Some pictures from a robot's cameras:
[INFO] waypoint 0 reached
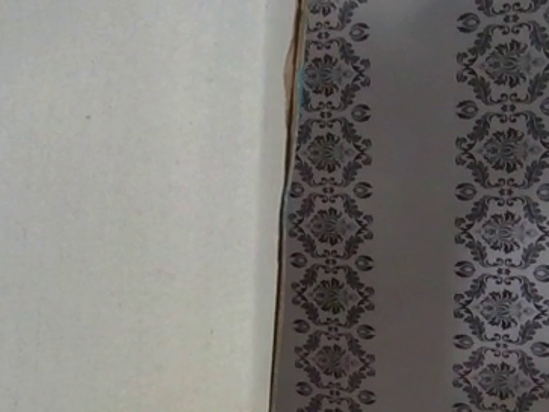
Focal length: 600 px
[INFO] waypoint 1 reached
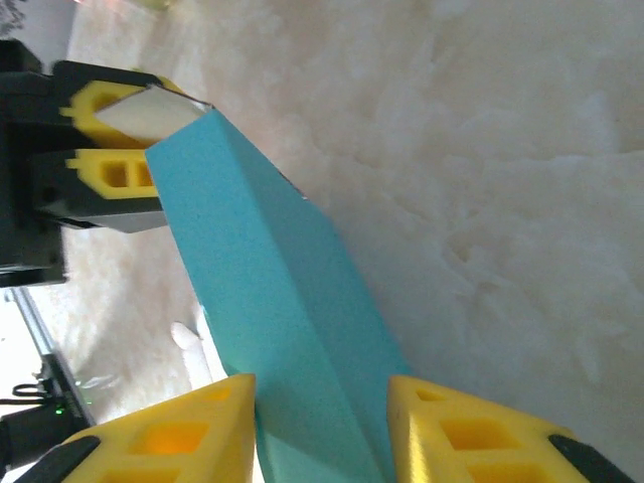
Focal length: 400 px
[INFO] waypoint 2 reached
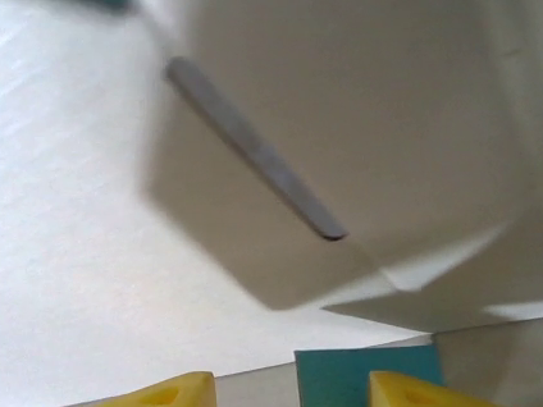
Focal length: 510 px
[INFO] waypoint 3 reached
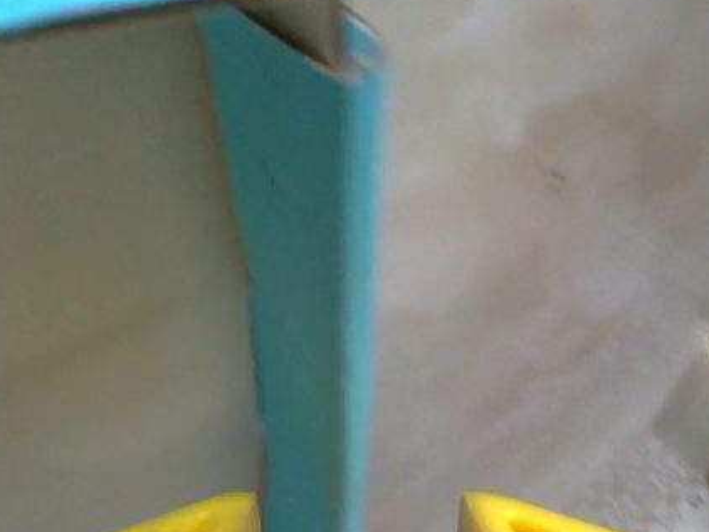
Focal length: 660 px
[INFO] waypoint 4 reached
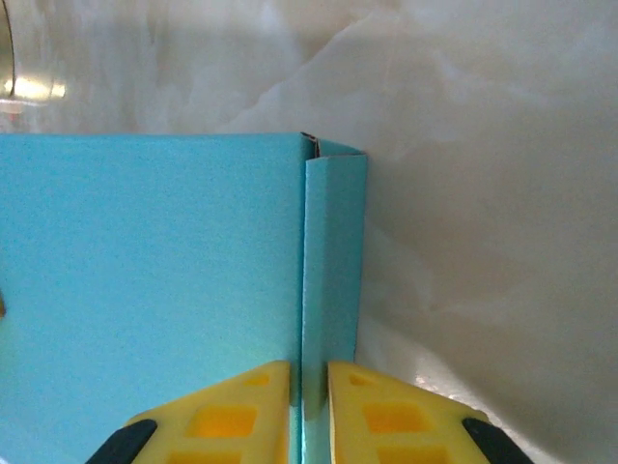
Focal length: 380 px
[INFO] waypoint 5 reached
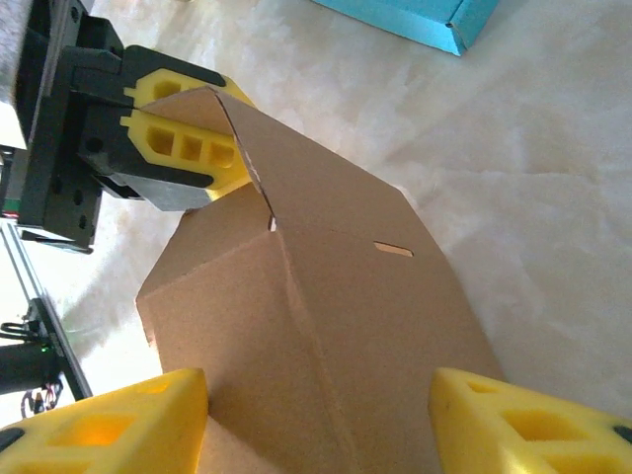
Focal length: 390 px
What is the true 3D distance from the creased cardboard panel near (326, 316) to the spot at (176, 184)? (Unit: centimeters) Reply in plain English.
~8.9cm
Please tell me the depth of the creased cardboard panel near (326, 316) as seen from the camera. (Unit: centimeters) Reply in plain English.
The creased cardboard panel near (326, 316) sits about 9.5cm away.
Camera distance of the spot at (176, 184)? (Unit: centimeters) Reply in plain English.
Approximately 15.0cm.
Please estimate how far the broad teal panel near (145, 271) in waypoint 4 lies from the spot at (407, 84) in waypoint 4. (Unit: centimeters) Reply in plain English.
9.6cm or so.
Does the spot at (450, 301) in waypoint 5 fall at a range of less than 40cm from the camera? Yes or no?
Yes
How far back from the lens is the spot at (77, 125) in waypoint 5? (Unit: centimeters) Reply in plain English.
Depth: 14.5cm.
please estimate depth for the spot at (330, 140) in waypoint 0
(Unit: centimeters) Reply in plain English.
I'd say 47.4cm.
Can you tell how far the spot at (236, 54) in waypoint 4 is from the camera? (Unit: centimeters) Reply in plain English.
13.0cm or so.
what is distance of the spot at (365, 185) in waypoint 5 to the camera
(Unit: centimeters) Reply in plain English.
17.9cm or so.
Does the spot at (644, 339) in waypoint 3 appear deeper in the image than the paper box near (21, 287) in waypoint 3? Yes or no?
Yes
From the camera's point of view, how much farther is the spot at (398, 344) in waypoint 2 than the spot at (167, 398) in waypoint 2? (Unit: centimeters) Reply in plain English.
It's 2.6cm deeper.
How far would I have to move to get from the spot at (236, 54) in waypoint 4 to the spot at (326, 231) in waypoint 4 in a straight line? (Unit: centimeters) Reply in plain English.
Somewhere around 8.2cm.
